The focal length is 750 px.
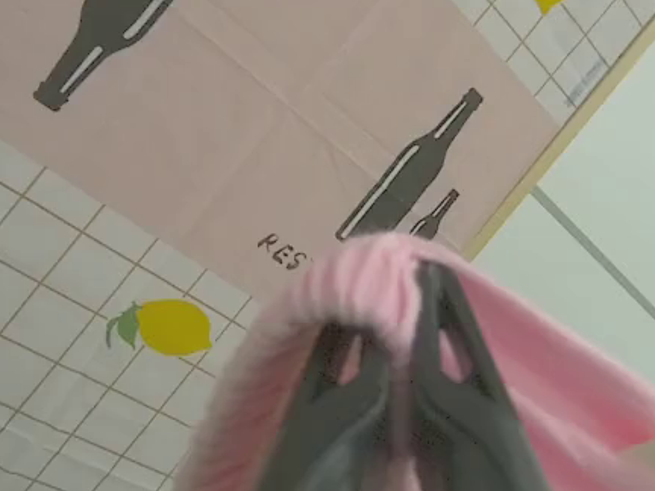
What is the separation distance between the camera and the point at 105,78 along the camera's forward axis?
539 millimetres

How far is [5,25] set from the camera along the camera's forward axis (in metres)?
0.507

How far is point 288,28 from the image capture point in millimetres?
569

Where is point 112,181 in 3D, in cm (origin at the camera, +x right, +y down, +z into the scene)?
(-16.1, -4.9, 56.6)

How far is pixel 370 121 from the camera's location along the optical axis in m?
0.619

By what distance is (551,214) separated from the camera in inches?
32.13

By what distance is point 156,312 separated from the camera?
613mm

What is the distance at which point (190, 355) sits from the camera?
636 mm

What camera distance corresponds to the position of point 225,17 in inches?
21.71

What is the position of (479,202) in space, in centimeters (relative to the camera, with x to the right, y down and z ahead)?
(14.2, -4.2, 68.6)

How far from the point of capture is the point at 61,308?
1.925ft

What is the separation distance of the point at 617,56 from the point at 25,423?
24.21 inches

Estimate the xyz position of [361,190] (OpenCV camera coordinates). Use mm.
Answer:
(29, -49, 637)
